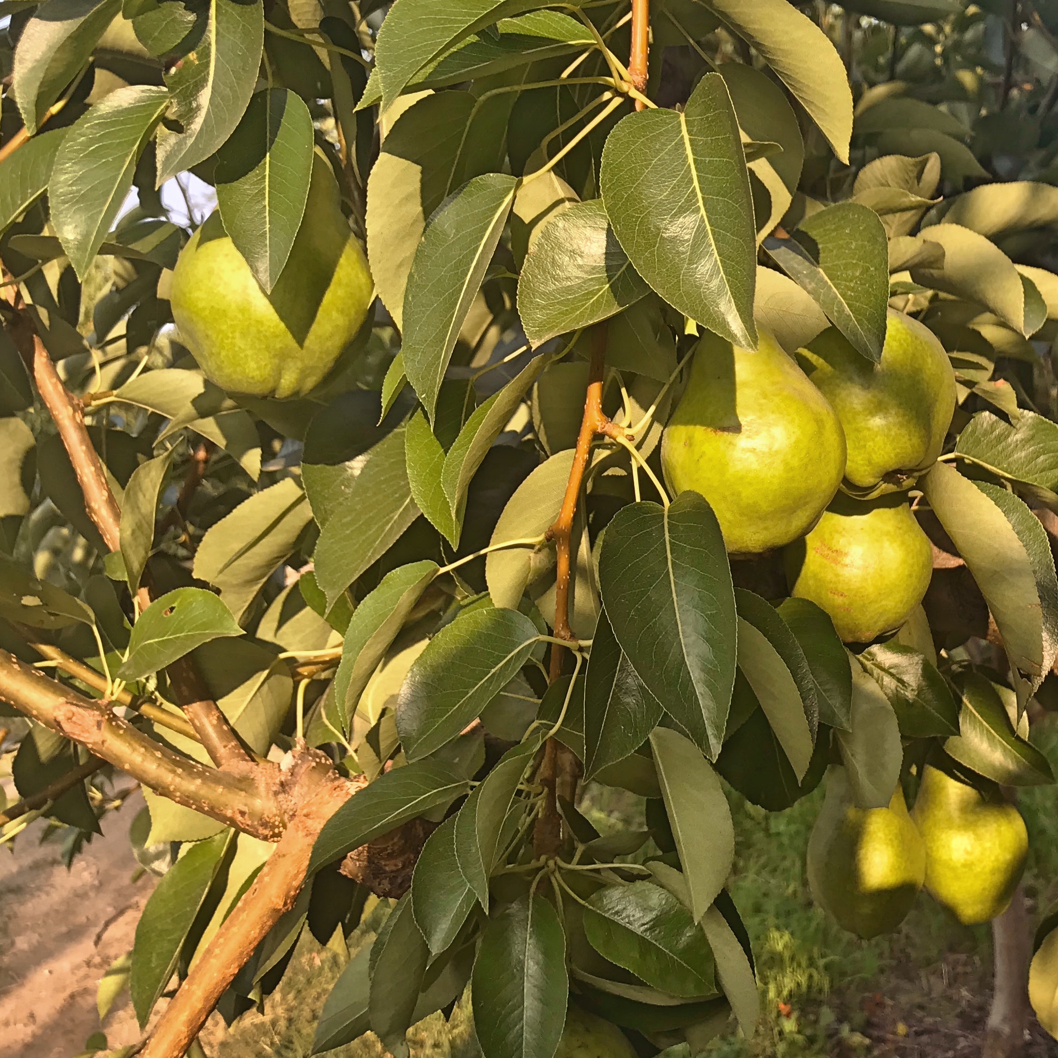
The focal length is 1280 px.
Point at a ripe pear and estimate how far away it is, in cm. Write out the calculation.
Location: (281, 316)
Opposite edges: (196, 359), (358, 239)
Apparent size = sqrt((358 - 196)**2 + (359 - 239)**2) = 202 px
Actual size ~ 8.1 cm
Depth = focal length * actual size / apparent size = 1280 * 8.1 / 202 = 51.3 cm
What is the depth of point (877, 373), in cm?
44.9
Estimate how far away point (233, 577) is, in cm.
58.2
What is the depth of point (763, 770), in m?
0.454
